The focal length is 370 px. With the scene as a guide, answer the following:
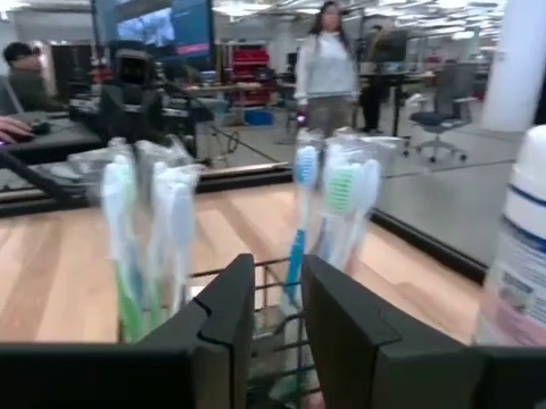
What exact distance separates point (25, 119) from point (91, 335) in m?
1.169

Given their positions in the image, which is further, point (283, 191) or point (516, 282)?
point (283, 191)

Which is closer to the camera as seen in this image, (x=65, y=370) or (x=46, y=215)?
(x=65, y=370)

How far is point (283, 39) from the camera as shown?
5.039 meters

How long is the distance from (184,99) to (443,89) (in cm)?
417.9

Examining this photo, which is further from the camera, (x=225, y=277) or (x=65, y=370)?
(x=225, y=277)

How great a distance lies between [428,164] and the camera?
449.8 cm

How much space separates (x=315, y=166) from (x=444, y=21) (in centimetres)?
570.3

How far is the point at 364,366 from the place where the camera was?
0.063 metres

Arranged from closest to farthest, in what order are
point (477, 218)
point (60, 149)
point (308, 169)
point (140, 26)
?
point (308, 169), point (60, 149), point (140, 26), point (477, 218)

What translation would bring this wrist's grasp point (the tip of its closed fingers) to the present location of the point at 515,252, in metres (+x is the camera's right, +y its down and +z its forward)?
(0.132, 0.008, 0.104)

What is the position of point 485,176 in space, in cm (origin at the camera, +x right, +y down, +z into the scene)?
(221.0, -29.1, 403.2)

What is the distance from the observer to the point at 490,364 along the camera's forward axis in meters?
0.036

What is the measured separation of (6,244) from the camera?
0.550m

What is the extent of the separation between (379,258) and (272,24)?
506.7 cm

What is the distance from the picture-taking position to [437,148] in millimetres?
4960

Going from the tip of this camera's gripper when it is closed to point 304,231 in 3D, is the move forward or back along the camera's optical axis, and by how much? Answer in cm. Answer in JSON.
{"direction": "forward", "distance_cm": 18.4}

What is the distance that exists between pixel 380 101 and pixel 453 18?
137.7 cm

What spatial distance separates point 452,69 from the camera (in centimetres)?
404.3

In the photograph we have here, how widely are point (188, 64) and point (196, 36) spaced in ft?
0.290

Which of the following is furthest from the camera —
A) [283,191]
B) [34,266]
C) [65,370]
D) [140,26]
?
[140,26]

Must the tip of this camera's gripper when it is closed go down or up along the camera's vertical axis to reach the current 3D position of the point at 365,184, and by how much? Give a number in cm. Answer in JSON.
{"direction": "up", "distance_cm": 3.2}

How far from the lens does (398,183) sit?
3.809m

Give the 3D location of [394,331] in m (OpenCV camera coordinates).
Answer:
(0.020, 0.021, 0.063)

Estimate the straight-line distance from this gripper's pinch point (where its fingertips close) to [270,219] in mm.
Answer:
550

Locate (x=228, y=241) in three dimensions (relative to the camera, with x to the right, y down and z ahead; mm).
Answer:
(-72, 58, 578)

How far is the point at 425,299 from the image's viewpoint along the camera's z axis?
1.453 ft
